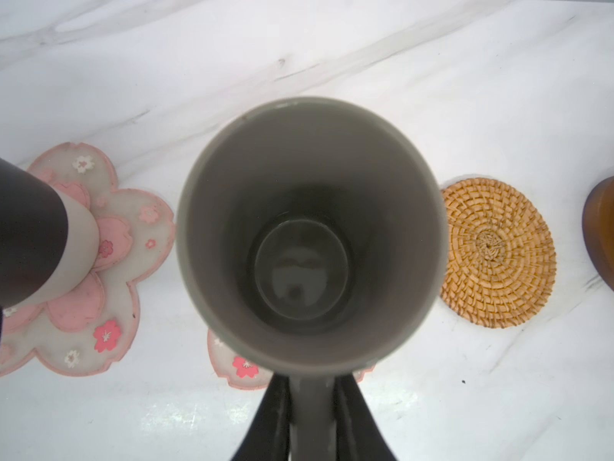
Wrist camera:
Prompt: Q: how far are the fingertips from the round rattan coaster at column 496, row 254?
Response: That's about 0.17 metres.

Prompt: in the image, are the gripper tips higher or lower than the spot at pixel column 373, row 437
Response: In the image, the gripper tips appear higher than the spot at pixel column 373, row 437.

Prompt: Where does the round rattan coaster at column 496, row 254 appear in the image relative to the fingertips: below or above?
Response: In the image, the round rattan coaster at column 496, row 254 is above the fingertips.

